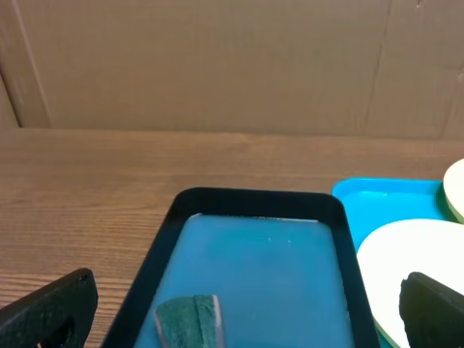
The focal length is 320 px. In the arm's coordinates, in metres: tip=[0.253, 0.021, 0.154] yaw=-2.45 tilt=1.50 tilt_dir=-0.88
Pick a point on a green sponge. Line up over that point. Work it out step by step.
Green sponge: pixel (188, 320)
Where the gripper would land: below the picture
Offset right in the picture: about -0.043 m
Offset up in the picture: about 0.081 m
Picture right, in the arm's axes = (cos(yaw), sin(yaw)) = (cos(-2.45), sin(-2.45)) = (-0.770, -0.638)
Picture up, in the arm's axes = (-sin(yaw), cos(yaw)) = (0.638, -0.770)
Move = offset right * picture right + offset up * picture up = -0.043 * (-0.770, -0.638) + 0.081 * (0.638, -0.770) = (0.085, -0.035) m
Target = tip + move = (0.253, 0.021) + (0.085, -0.035) = (0.338, -0.014) m
Length of the move = sqrt(0.085^2 + (-0.035)^2) = 0.092 m
Lined up before the move (within 0.02 m)? 0.092 >= 0.02, so no
